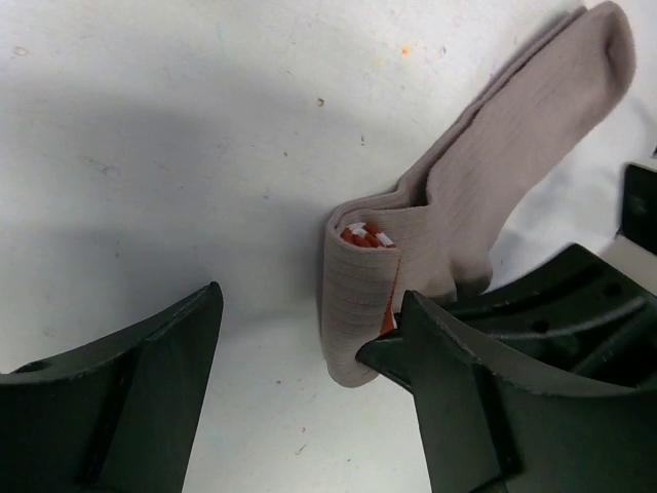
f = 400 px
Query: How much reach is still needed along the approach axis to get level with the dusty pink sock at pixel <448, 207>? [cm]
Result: approx. 6.3 cm
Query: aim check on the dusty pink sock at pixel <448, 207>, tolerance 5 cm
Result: no
